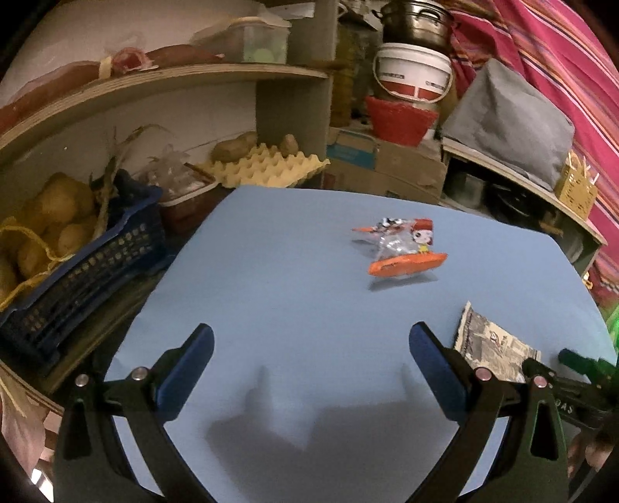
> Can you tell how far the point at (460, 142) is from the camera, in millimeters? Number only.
708
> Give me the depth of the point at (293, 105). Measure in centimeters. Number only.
61.9
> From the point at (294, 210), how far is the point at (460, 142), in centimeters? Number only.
79.1
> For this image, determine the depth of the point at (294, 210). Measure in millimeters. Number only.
335
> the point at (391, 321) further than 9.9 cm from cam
Yep
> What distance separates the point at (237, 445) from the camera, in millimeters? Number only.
116
